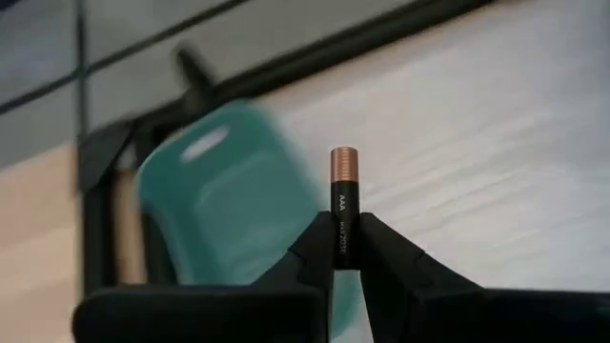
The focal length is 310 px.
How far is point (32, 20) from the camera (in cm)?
196.2
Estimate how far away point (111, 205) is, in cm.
26.6
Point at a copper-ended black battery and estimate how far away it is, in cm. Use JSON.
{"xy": [344, 155], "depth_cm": 11.2}
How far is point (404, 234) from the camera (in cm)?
21.5
